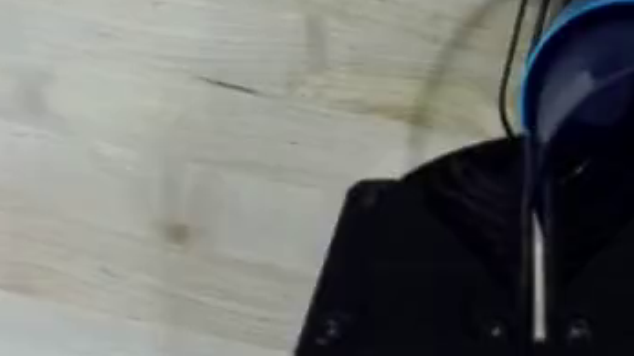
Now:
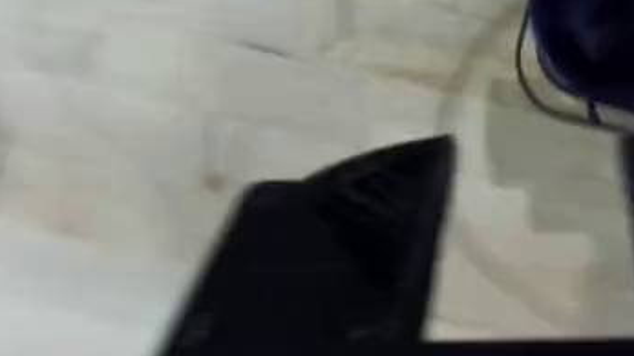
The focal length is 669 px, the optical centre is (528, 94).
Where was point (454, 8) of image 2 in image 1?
[434, 38]
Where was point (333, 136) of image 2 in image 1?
[305, 178]
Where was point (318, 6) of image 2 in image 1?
[287, 38]
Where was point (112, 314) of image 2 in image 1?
out of view
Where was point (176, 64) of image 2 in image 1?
[133, 104]
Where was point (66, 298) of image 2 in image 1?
out of view
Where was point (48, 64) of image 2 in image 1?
out of view
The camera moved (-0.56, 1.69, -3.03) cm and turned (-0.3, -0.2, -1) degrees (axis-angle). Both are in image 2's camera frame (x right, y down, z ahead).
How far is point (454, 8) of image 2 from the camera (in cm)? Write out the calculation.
Same point in image 1: (434, 38)
Lens distortion: small
Without the rotation = (434, 38) rotated by (0.3, 0.2, 1) degrees = (437, 33)
Shift in y = 33 - 8 = 25 px
Pixels from centre = 33 - 94 = -61 px
Depth = (focal length * move down - pixels from centre * move ahead) / shift = (669 * 1.69 - (-61) * (-3.03)) / 25 = (1130.61 - 184.83) / 25 = 945.78 / 25 = 37.8 cm
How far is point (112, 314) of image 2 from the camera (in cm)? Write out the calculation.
Same point in image 1: out of view, so can't triangulate
Depth ~ 39.7 cm
